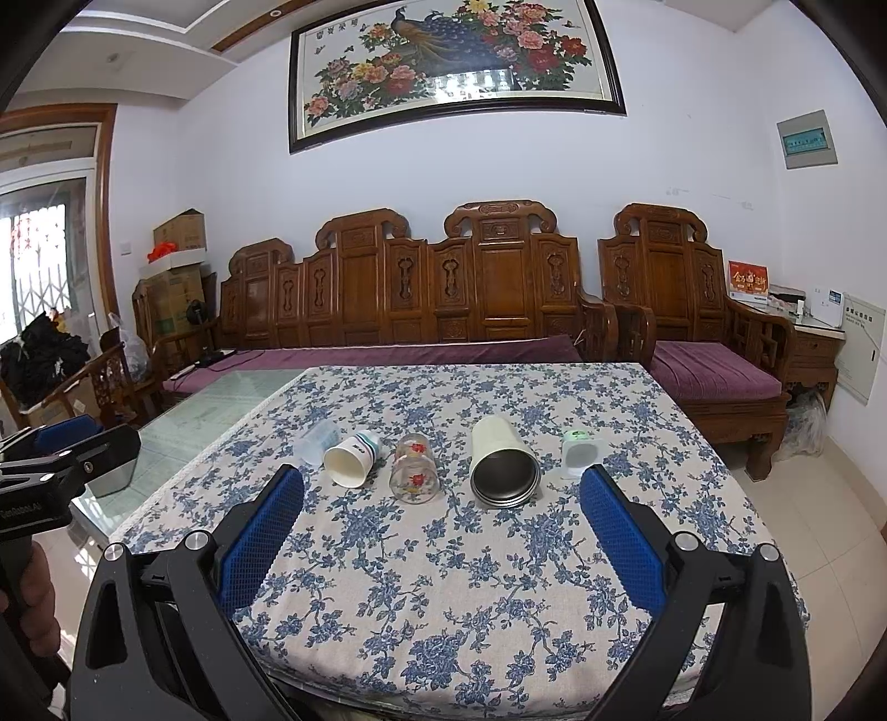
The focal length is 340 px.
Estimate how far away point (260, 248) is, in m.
1.75
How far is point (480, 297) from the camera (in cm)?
153.6
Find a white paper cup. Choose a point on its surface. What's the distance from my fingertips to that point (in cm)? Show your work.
Where the fingertips would meet: pixel (444, 468), depth ≈ 12.9 cm
White paper cup: pixel (349, 461), depth ≈ 47.5 cm
Forward = object depth − fingertip depth = 47.5 − 12.9 = 34.6 cm
Right of the fingertips ≈ -13.6 cm
Down from the fingertips ≈ 9.1 cm
Straight-line distance = √(forward² + right² + down²) = √(34.6² + (-13.6)² + 9.1²) = 38.3 cm
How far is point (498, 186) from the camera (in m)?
1.43
